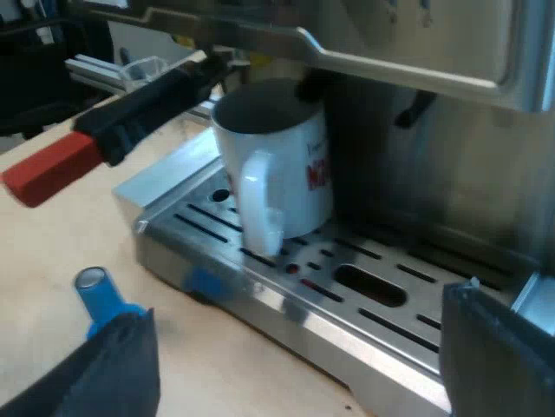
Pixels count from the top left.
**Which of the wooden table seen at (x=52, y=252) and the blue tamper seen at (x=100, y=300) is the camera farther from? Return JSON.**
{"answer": "wooden table"}

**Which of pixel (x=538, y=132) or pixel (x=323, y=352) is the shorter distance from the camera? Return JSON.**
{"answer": "pixel (x=538, y=132)"}

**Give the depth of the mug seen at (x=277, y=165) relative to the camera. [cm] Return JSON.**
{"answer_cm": 36.0}

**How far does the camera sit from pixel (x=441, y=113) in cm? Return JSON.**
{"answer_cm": 32.8}

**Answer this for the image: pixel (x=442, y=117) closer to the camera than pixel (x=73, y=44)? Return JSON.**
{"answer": true}

